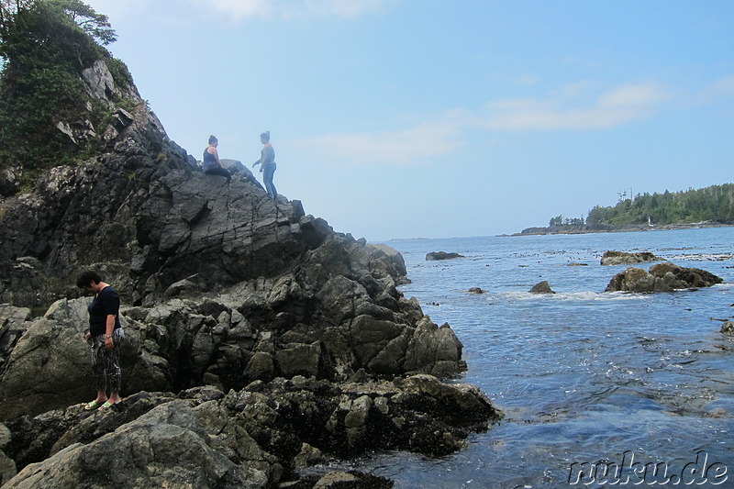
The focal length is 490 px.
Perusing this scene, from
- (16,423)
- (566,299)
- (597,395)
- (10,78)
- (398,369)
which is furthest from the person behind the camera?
(566,299)

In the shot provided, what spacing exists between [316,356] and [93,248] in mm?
12946

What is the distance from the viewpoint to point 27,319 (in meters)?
13.2

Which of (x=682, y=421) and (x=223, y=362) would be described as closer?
(x=682, y=421)

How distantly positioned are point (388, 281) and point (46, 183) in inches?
654

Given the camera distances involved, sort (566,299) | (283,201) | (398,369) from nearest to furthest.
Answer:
(398,369) → (283,201) → (566,299)

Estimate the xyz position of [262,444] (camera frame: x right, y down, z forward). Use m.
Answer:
(-1.99, 3.82, 9.38)

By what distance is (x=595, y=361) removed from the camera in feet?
54.9

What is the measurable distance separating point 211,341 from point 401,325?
20.5ft

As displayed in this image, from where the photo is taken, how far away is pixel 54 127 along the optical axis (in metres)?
25.2

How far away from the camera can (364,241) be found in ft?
173

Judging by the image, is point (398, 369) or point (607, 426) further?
point (398, 369)

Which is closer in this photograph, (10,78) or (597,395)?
(597,395)

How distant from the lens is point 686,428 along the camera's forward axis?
10508 mm

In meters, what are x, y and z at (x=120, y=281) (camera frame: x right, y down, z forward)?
(-9.76, 1.45, 19.48)

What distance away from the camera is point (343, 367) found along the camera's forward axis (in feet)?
50.9

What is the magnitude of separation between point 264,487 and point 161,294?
40.8ft

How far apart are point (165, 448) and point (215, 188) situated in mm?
15002

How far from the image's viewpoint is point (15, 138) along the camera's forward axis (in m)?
24.5

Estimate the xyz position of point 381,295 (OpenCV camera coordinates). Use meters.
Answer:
(0.53, 1.93, 18.48)

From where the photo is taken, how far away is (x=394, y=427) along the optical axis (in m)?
10.2

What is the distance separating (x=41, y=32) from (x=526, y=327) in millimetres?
29968

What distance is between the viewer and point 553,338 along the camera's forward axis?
2075cm
